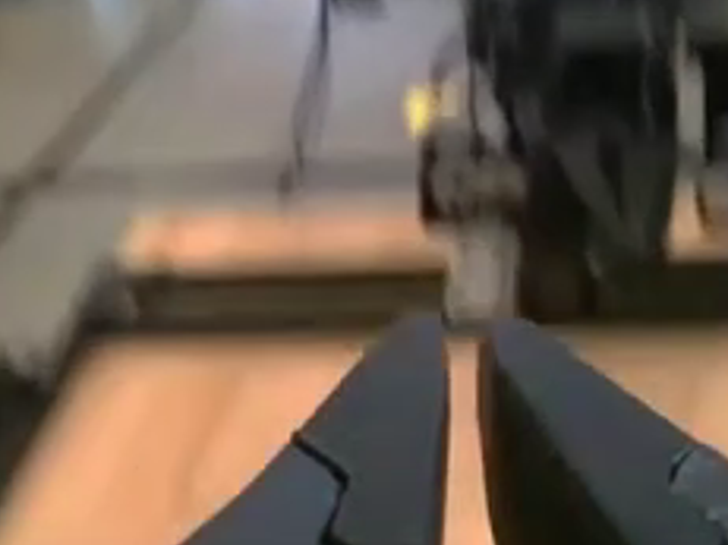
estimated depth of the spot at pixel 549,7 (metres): 0.564
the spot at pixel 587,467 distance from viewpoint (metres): 0.073
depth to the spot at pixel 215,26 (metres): 3.869
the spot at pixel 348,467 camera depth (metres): 0.073
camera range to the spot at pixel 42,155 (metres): 3.221
